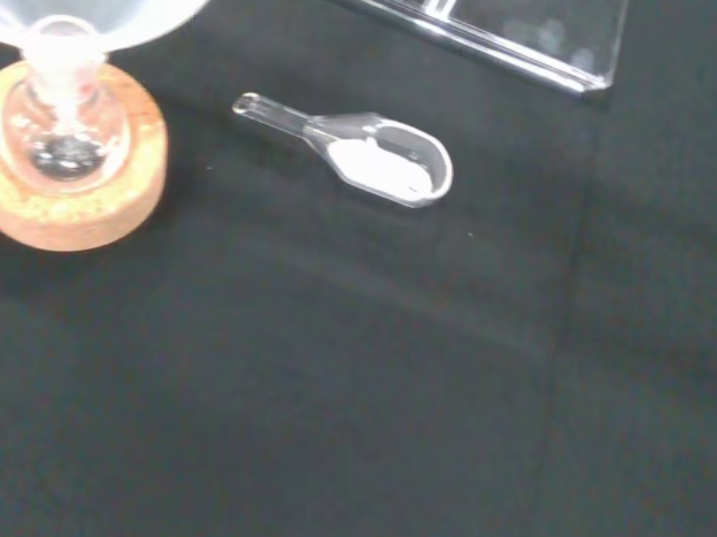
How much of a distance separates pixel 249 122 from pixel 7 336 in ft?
0.47

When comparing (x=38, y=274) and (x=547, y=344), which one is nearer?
(x=38, y=274)

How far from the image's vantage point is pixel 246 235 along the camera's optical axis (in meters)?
0.37

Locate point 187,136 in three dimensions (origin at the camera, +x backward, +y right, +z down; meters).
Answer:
(-0.379, -0.079, -0.061)

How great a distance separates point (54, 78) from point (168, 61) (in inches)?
4.23

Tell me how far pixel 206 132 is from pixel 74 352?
4.60 inches

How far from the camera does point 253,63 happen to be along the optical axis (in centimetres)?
40.1

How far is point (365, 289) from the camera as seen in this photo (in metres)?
0.37

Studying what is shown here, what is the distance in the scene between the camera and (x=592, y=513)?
1.187 feet

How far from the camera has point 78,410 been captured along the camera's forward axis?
1.069 ft

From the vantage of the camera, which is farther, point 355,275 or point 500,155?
point 500,155

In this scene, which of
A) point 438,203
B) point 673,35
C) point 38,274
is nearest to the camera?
point 38,274

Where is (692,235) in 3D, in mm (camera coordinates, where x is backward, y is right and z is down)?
(-430, 175, -17)

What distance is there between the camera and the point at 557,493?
14.22 inches

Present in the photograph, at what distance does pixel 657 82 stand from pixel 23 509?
383mm

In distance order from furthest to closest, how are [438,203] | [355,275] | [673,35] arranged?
[673,35], [438,203], [355,275]

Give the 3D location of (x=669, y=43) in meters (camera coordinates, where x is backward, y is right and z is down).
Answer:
(-0.475, 0.180, -0.131)

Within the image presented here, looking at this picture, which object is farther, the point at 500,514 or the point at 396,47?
the point at 396,47

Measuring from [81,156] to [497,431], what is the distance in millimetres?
211

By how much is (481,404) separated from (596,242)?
0.359 feet

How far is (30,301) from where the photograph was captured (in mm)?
336

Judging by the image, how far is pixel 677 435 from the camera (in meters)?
0.39

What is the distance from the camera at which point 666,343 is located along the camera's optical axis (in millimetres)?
402
